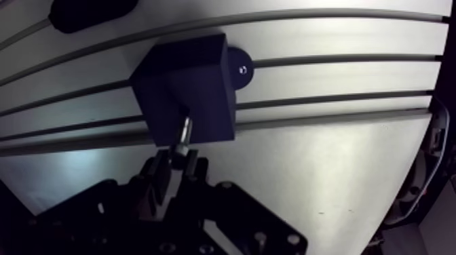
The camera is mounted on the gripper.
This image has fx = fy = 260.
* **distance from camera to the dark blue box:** 19.0cm
